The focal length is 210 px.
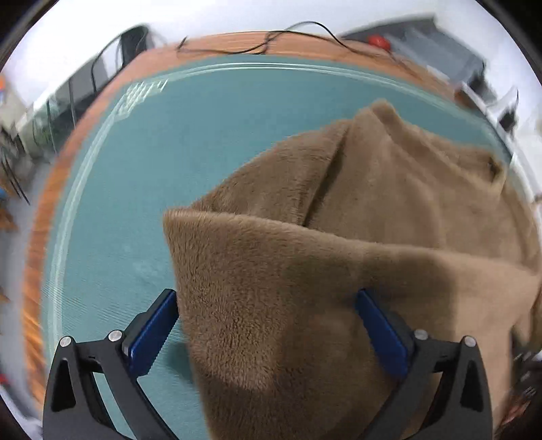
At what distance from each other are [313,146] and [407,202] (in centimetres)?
7.6

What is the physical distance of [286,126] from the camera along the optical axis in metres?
0.164

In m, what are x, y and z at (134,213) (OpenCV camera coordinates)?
(-0.102, -0.013, 0.136)

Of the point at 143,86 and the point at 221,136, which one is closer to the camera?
the point at 221,136

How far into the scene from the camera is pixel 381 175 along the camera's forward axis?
126 mm

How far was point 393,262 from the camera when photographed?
0.095 metres

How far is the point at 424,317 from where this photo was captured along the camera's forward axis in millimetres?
92

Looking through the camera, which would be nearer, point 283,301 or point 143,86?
point 283,301

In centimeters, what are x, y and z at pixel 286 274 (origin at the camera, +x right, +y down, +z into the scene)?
(0.9, 2.0, 9.3)

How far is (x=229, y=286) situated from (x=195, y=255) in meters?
0.022

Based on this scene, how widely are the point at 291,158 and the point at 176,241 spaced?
0.078m

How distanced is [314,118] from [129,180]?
6.86 inches

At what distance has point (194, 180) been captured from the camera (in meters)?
0.145

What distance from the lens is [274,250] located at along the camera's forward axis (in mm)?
92

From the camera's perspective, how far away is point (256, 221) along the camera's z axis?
0.311 ft

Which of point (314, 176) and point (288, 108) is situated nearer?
point (314, 176)

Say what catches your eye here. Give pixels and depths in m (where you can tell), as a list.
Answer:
- brown fleece sweater (389, 190): 0.123 m
- wooden table (43, 217)
- teal mat (143, 190): 0.144 m

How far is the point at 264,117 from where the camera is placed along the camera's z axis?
16.9cm
